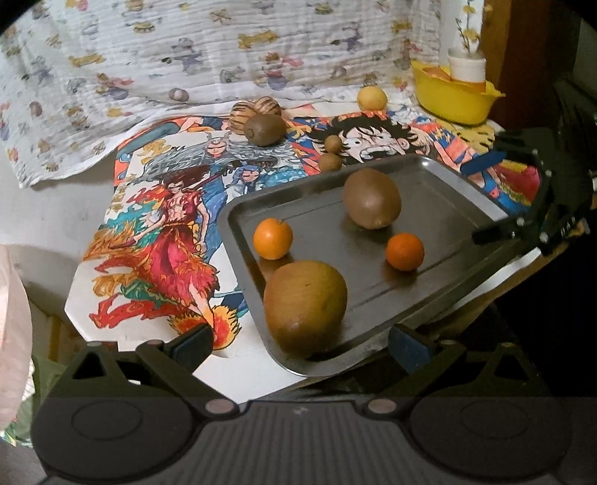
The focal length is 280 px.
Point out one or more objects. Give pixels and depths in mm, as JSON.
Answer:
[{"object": "yellow lemon", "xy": [372, 99], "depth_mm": 444}]

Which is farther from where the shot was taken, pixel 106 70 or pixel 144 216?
pixel 106 70

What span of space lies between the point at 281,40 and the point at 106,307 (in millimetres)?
486

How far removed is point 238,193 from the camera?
0.299m

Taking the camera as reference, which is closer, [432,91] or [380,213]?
[380,213]

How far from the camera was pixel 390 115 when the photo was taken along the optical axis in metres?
0.452

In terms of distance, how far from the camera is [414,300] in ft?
0.699

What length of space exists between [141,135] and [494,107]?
770 mm

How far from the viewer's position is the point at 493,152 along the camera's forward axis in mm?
232

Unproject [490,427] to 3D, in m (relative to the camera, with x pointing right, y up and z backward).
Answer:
(0.042, -0.038, -0.042)

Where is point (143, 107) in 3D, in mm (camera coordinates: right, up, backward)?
(-287, 276, -388)

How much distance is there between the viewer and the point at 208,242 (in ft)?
0.849

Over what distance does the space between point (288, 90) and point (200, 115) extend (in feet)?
0.565

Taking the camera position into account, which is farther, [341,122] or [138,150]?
[341,122]

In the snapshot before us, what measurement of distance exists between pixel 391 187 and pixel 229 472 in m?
0.254

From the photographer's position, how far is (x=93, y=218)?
52.2 centimetres

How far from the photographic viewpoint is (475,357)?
3.21 inches

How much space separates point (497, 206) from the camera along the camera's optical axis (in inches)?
10.47
